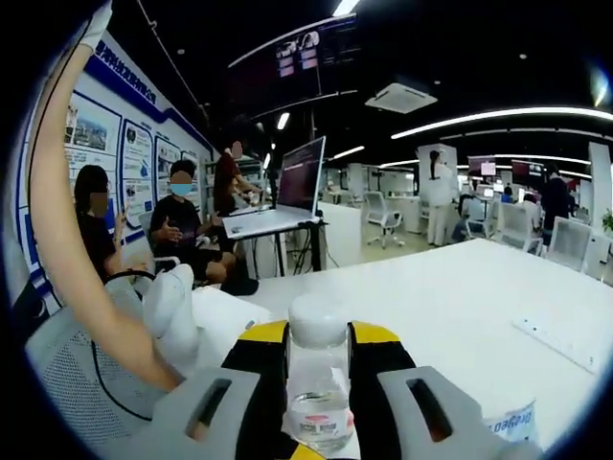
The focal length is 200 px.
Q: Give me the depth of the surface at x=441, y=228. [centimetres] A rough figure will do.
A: 294
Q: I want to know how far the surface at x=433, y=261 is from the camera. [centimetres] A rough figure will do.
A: 59
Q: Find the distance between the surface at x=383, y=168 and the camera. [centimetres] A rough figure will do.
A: 500
